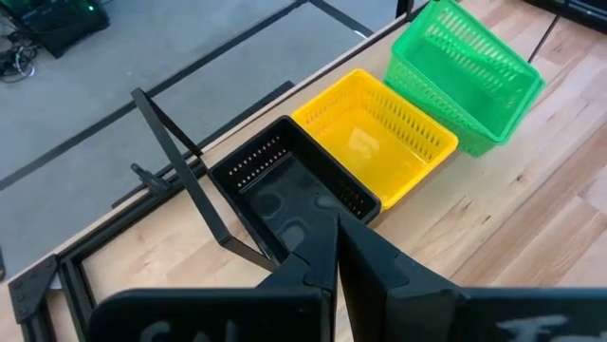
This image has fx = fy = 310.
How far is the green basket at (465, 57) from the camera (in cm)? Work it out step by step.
Actual span ≈ 13.4 cm
Edges: (429, 115), (498, 37)
Apparent span = √((498 − 429)² + (115 − 37)²) = 104 px
Distance = focal length × actual span / apparent span = 310 × 13.4 / 104 = 39.9 cm
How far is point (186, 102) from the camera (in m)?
1.75
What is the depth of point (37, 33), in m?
2.01
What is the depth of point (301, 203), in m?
0.40
